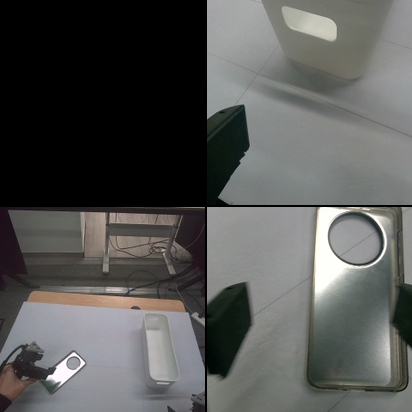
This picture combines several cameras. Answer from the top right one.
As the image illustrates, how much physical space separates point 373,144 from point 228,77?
0.514ft

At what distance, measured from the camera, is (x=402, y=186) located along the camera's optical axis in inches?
5.41

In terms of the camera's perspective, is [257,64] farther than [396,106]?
Yes

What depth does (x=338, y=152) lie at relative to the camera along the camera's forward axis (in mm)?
153

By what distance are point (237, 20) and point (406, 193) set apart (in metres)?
0.252

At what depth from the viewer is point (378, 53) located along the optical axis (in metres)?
0.190

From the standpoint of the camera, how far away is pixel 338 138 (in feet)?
0.518

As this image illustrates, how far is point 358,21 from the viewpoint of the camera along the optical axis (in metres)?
0.105

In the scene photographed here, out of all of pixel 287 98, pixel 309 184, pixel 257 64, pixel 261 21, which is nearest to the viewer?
pixel 309 184

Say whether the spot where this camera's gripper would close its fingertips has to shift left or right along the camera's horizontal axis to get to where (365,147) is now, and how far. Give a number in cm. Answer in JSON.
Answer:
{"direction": "right", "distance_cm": 3.2}

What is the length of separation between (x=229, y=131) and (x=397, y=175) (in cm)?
12.8

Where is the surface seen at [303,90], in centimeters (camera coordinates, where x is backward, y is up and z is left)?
(-18.0, 1.2, 0.6)

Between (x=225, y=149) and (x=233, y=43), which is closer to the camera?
(x=225, y=149)

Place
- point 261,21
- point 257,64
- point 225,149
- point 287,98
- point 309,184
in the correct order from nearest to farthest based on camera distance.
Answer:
1. point 225,149
2. point 309,184
3. point 287,98
4. point 257,64
5. point 261,21

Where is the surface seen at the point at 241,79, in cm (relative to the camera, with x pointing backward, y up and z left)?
(-19.3, 2.3, 6.9)

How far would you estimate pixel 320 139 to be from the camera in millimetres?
159

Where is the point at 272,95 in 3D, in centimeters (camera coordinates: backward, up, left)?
(-18.1, 0.7, 3.5)

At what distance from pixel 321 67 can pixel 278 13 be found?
0.062 m

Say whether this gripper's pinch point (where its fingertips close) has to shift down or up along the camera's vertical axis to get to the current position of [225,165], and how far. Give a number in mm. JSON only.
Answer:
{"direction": "down", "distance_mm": 18}

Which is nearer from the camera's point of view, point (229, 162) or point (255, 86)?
point (229, 162)

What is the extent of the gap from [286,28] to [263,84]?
0.065m

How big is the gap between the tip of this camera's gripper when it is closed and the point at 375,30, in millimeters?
58

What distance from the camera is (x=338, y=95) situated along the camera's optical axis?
0.174 metres

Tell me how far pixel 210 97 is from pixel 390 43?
0.636ft

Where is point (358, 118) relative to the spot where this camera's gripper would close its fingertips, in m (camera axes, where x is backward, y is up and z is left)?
(-0.051, -0.008, -0.029)

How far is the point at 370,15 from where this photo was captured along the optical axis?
101mm

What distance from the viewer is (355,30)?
0.113 meters
